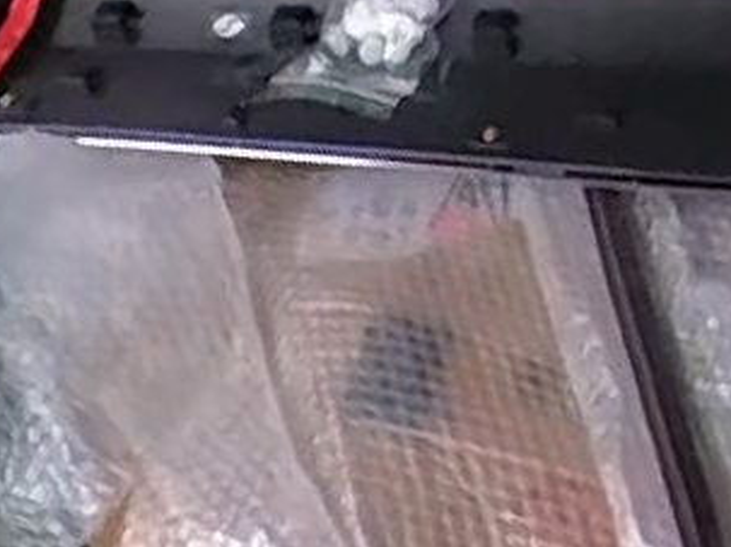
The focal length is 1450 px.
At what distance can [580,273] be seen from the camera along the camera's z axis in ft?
2.35

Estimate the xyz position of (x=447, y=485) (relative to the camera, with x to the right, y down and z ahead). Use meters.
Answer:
(0.038, 0.096, 0.660)

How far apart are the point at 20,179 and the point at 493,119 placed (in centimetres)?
25.4

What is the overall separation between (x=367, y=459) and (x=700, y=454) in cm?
15.3

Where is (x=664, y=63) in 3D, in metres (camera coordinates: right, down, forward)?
(0.159, -0.111, 0.755)

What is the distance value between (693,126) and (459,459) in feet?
0.70

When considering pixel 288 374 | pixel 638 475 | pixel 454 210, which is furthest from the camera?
pixel 454 210

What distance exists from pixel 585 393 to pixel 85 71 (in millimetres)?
373

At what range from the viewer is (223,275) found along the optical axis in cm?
74.7

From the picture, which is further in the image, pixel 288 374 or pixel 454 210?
pixel 454 210

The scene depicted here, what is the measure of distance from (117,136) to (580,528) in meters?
0.35

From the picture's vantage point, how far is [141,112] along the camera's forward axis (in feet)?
2.73

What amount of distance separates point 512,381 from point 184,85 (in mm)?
279

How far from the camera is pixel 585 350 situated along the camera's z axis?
693 mm

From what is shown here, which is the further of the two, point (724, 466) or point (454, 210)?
point (454, 210)

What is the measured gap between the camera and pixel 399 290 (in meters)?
0.73

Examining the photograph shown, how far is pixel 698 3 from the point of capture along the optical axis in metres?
0.77

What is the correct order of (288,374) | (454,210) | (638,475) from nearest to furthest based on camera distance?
1. (638,475)
2. (288,374)
3. (454,210)

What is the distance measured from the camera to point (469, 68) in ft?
2.60

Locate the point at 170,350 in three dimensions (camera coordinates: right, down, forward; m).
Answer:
(-0.096, 0.038, 0.727)

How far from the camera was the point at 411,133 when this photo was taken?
0.77 meters

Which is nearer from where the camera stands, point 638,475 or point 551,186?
point 638,475

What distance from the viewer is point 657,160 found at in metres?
0.73
